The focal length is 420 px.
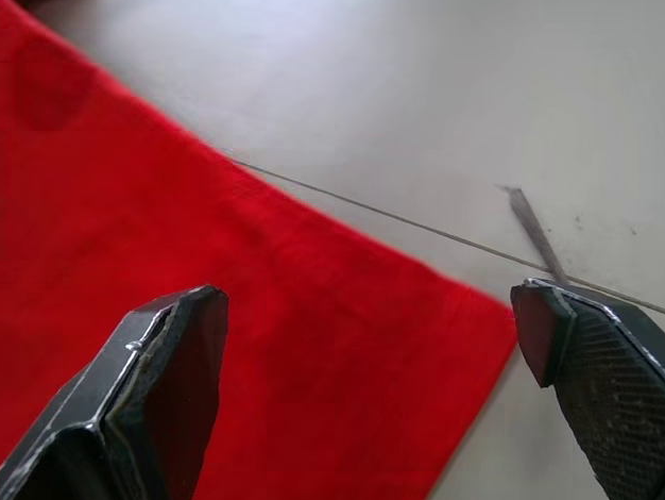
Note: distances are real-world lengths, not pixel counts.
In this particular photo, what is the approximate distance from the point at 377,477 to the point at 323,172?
99 millimetres

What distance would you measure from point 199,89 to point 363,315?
13.1 cm

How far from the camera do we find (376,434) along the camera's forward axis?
0.112m

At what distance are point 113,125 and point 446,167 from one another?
0.445 feet

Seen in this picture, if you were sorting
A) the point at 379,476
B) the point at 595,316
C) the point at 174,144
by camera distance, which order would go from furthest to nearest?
the point at 174,144 → the point at 379,476 → the point at 595,316

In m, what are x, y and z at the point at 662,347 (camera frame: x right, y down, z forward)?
(0.051, 0.015, 0.063)

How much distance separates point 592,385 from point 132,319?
0.081 metres

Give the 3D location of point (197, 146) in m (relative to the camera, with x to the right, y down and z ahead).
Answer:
(-0.053, -0.040, 0.161)

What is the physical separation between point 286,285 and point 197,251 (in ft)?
0.115

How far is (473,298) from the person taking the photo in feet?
0.409

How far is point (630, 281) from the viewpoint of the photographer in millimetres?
119

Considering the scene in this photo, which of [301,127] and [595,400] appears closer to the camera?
[595,400]

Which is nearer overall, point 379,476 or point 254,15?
point 379,476

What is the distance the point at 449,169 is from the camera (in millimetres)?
144

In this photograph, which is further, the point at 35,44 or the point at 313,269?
the point at 35,44

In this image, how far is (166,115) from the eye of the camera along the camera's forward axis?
0.599 ft

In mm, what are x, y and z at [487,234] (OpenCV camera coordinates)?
(49, -5, 131)

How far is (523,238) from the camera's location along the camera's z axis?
12.9cm

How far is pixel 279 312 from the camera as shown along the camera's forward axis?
13.2 cm

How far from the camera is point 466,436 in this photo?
108 millimetres

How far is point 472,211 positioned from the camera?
13.6 cm

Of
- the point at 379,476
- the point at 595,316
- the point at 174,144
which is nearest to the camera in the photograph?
the point at 595,316
